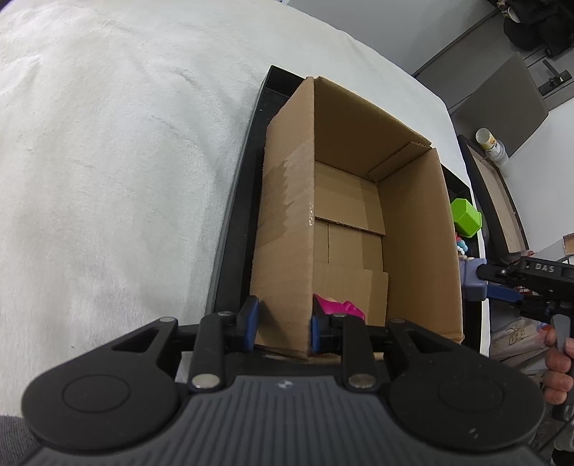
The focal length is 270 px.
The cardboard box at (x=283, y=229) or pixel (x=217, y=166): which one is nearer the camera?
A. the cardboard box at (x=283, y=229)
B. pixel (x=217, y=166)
A
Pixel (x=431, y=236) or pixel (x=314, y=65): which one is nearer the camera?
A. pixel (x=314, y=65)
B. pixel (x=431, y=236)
B
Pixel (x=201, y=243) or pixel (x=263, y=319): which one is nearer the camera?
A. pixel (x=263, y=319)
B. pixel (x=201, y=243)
A
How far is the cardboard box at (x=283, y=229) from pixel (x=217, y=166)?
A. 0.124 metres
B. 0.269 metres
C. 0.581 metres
A
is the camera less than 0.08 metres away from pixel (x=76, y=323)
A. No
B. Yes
A
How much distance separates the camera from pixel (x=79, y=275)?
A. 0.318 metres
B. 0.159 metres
B
